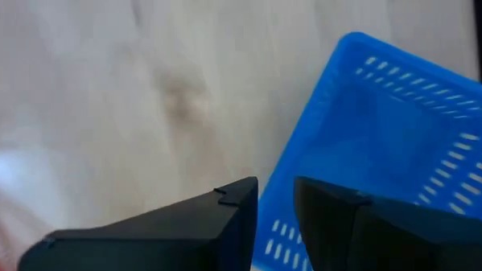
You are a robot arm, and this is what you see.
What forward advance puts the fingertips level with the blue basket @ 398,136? I'd say 3.9 in.
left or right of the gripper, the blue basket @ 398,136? Looks like right.
